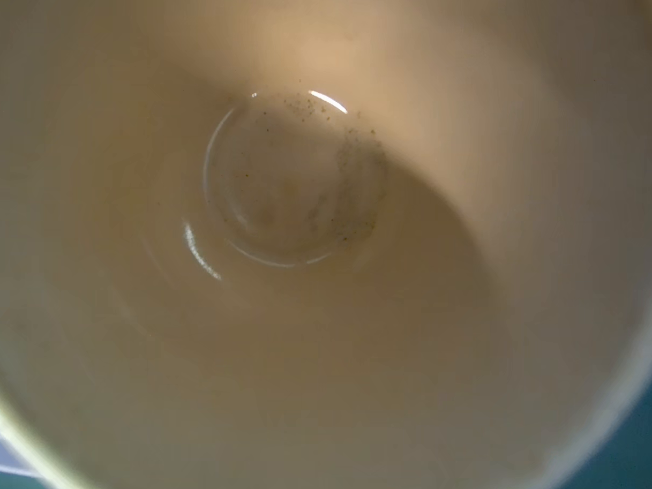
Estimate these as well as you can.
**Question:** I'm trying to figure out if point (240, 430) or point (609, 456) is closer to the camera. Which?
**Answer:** point (240, 430)

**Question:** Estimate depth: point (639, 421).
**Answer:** 22.1 cm

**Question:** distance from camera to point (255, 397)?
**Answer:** 7.0 cm

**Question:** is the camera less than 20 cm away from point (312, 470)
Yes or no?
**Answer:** yes

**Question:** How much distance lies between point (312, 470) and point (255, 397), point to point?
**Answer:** 1.5 cm

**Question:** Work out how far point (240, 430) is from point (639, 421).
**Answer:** 23.9 cm

